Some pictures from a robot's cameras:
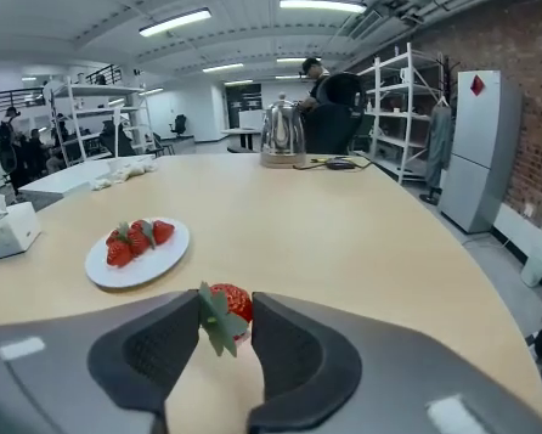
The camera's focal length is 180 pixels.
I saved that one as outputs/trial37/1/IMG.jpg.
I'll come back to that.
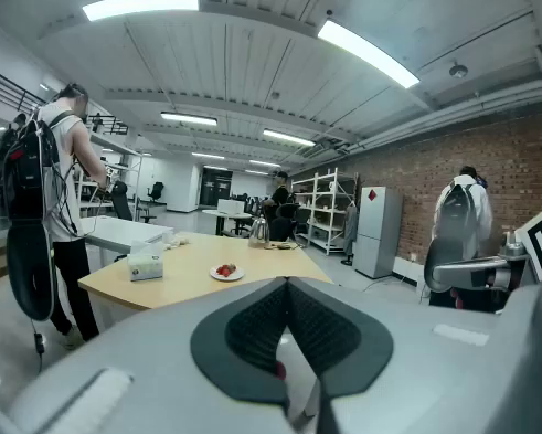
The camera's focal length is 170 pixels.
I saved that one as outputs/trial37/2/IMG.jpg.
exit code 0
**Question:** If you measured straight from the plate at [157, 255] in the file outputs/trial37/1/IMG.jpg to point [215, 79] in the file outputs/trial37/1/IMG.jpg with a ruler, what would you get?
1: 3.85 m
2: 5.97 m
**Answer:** 2

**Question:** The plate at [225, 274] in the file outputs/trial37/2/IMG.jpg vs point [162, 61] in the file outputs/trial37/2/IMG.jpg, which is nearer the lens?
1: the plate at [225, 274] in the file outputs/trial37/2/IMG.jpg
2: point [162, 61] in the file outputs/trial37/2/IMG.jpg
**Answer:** 1

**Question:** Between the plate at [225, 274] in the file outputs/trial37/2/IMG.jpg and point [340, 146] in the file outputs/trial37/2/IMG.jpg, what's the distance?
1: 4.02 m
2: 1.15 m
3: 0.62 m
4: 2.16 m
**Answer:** 1

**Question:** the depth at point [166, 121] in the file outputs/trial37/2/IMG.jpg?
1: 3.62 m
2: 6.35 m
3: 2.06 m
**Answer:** 1

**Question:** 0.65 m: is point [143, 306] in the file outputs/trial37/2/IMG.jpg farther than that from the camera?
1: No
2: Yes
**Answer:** 1

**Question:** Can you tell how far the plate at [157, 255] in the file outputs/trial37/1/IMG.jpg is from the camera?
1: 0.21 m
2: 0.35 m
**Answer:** 1

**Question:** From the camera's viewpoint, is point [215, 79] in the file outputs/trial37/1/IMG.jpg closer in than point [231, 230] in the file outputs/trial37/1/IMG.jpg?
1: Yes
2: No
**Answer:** 2

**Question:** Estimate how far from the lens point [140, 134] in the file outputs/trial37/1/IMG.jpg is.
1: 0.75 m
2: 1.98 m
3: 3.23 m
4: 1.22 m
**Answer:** 3

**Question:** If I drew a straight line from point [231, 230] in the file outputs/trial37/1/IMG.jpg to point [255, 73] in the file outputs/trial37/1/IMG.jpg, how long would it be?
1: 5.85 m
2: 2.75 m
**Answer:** 1

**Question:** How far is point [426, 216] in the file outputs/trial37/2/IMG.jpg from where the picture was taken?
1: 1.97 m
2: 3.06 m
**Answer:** 1

